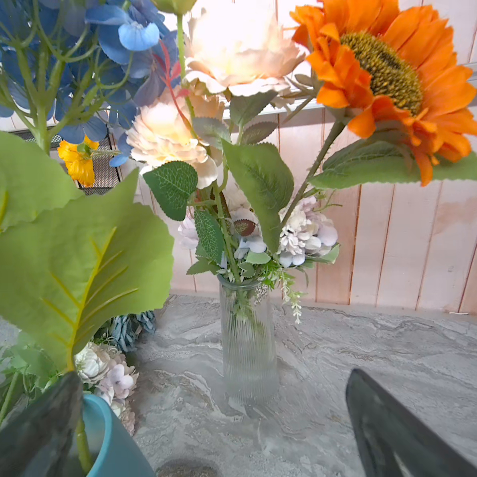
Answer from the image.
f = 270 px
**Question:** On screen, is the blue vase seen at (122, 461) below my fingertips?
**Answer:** Yes

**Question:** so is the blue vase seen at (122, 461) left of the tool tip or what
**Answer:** Yes

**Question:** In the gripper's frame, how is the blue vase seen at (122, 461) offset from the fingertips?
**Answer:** 57 millimeters to the left / 118 millimeters down / 33 millimeters forward

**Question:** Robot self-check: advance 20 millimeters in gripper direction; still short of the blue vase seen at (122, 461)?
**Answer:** Yes

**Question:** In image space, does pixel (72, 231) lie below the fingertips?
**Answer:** No

